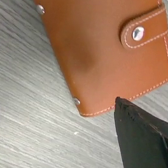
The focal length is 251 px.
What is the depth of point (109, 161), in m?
0.24
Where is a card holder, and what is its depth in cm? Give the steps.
Location: (101, 27)
Opposite edges: (54, 53), (165, 9)
Size in pixels = √((165 - 54)² + (53 - 9)²) = 119 px
Physical size ≈ 7.9 cm
Depth = focal length · physical size / size in pixels = 251 · 7.9 / 119 = 16.7 cm
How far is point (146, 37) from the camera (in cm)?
16.8
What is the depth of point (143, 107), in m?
0.22
